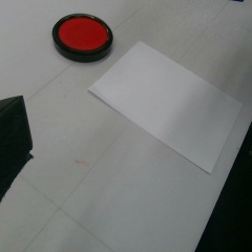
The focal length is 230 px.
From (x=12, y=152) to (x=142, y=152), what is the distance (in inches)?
6.02

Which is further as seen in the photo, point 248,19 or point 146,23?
point 248,19

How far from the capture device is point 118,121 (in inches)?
9.02

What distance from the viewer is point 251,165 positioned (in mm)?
232

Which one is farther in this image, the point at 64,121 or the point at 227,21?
the point at 227,21

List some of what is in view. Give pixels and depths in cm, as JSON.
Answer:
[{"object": "paper", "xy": [167, 103], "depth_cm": 25.0}]

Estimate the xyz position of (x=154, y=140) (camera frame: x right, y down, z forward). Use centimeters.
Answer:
(2.9, 1.4, 22.6)

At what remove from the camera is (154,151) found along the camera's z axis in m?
0.220

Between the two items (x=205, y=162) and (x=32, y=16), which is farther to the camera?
(x=32, y=16)

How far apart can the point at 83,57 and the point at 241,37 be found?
23.7 centimetres

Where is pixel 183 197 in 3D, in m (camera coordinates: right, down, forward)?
(0.051, 0.064, 0.202)

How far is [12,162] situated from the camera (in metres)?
0.074

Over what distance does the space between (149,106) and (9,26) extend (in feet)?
0.622

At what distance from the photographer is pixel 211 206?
20.3cm

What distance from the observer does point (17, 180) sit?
0.187 meters

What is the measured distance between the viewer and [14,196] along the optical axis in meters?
0.180

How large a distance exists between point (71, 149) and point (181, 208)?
0.360 ft

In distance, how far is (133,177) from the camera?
0.204 meters
